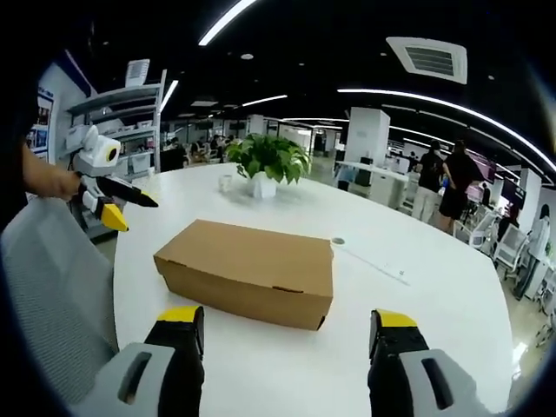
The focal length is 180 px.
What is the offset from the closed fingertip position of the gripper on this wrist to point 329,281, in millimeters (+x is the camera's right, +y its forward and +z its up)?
(52, 121, -26)

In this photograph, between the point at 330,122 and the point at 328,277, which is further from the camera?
the point at 330,122

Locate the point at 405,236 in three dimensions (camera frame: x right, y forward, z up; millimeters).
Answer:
(471, 611, -49)

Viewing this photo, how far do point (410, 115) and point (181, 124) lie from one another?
757.5cm

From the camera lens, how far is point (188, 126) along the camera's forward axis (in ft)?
16.96

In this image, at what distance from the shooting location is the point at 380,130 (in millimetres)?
4269

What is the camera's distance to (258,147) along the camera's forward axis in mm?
692

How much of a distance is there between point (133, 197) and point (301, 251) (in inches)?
13.00

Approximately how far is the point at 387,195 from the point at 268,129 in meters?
4.47

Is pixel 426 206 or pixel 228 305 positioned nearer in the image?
pixel 228 305

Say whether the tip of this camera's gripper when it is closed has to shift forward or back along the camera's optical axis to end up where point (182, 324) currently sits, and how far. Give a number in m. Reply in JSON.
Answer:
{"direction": "back", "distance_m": 0.051}

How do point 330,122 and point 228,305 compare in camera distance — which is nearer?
point 228,305

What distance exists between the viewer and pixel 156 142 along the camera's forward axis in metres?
1.55

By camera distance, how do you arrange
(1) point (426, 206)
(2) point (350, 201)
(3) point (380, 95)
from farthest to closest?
1. (3) point (380, 95)
2. (1) point (426, 206)
3. (2) point (350, 201)

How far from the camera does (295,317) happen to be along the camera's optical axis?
25.2 cm

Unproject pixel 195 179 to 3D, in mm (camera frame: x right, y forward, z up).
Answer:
(-633, 1148, 315)

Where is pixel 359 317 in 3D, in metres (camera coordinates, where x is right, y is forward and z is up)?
(0.135, 0.287, -0.171)

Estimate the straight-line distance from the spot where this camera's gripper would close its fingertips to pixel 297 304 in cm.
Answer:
12.3

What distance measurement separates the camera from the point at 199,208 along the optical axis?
0.68m

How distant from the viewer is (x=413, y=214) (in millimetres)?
2310

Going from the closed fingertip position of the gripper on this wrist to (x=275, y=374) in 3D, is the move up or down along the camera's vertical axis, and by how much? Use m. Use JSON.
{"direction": "down", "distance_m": 0.149}

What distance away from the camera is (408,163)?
4355 millimetres

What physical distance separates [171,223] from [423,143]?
22.983 feet

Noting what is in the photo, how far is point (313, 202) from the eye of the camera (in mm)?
849

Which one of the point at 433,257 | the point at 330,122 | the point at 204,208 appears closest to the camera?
the point at 433,257

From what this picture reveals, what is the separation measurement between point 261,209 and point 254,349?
550 mm

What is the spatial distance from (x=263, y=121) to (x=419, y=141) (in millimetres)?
5379
